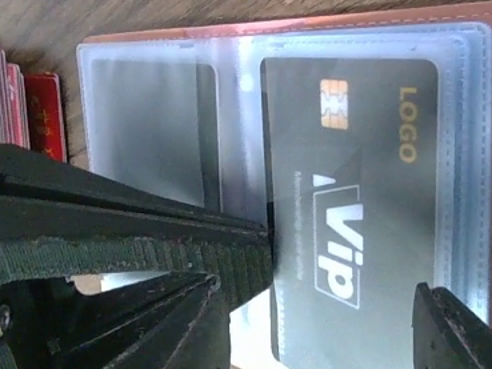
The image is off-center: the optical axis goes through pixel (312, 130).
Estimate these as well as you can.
Give the position of the dark card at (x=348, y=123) in the camera frame (x right, y down, z forward), in centimetres.
Answer:
(0.8, -0.2, 11.8)
